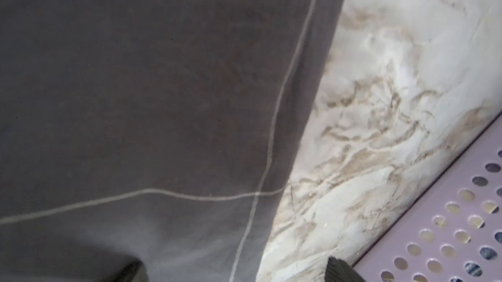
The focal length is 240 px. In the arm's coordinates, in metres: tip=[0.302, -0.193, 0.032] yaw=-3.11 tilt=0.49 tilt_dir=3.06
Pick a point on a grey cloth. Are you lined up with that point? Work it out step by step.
Grey cloth: pixel (116, 49)
Where the gripper would land: (221, 236)
Gap right in the picture: about -0.025 m
Gap up in the picture: about 0.079 m
Picture right, in the arm's axes = (cos(yaw), sin(yaw)) = (cos(-3.11), sin(-3.11)) = (-1.000, -0.032)
Picture up, in the arm's axes = (-sin(yaw), cos(yaw)) = (0.032, -1.000)
Move = gap right * picture right + gap up * picture up = -0.025 * (-1.000, -0.032) + 0.079 * (0.032, -1.000) = (0.028, -0.078) m
Target = tip + move = (0.302, -0.193) + (0.028, -0.078) = (0.330, -0.271) m
Length of the move = sqrt(0.028^2 + (-0.078)^2) = 0.083 m
Lined up (within 0.02 m)? 0.083 >= 0.02, so no
